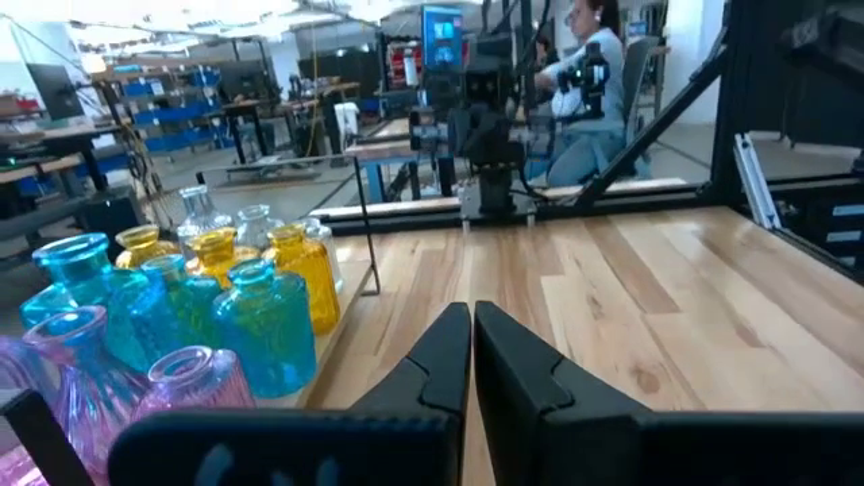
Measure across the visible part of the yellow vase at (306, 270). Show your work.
Actual size ≈ 10.0 cm
Opposite edges: (278, 229), (338, 318)
Size in pixels = sqrt((338 - 278)^2 + (318 - 229)^2) = 107 px
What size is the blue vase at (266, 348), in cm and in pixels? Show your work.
Actual size ≈ 10.4 cm
Opposite edges: (254, 259), (274, 397)
Size in pixels = sqrt((274 - 254)^2 + (397 - 259)^2) = 139 px
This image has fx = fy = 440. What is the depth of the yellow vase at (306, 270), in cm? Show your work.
Distance = focal length * actual size / size in pixels = 440 * 10.0 / 107 = 41.1 cm
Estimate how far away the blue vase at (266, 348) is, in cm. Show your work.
Distance = focal length * actual size / size in pixels = 440 * 10.4 / 139 = 32.9 cm
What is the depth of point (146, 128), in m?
4.497
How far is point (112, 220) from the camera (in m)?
3.080
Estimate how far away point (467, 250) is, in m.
0.663
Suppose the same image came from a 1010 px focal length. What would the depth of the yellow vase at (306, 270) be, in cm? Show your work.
Distance = focal length * actual size / size in pixels = 1010 * 10.0 / 107 = 94.4 cm
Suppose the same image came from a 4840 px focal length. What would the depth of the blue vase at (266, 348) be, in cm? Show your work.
Distance = focal length * actual size / size in pixels = 4840 * 10.4 / 139 = 362.1 cm
